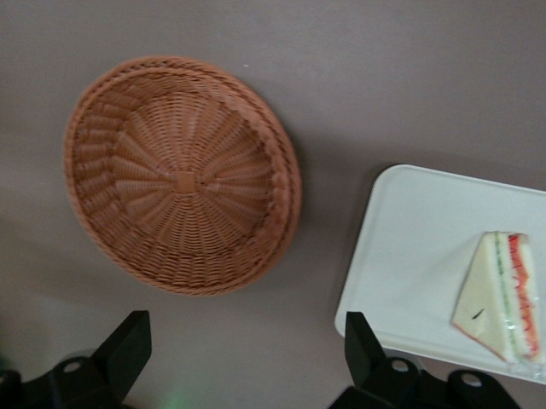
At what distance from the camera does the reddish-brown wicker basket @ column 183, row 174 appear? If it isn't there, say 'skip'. 43.2 centimetres
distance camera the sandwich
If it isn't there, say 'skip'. 37.7 centimetres
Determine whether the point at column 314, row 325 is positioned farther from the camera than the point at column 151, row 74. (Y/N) Y
